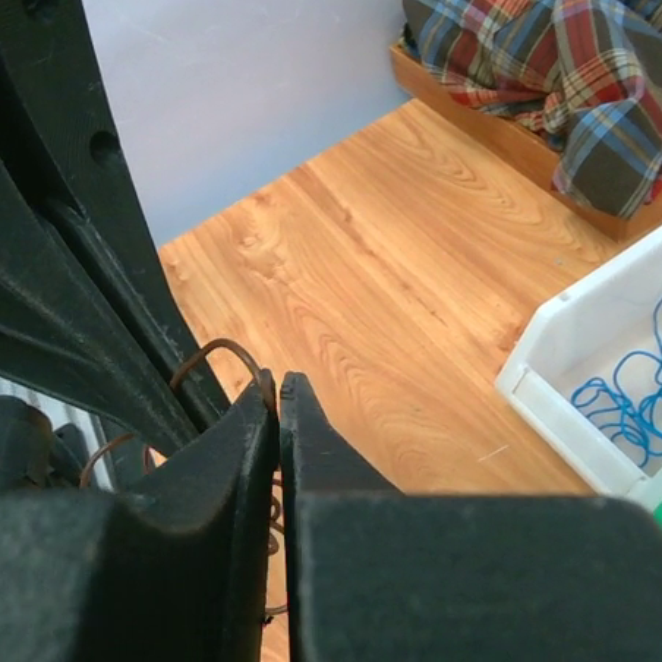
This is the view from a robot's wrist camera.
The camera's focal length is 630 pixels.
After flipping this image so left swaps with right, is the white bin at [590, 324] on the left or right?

Left

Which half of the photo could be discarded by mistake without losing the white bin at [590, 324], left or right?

Left

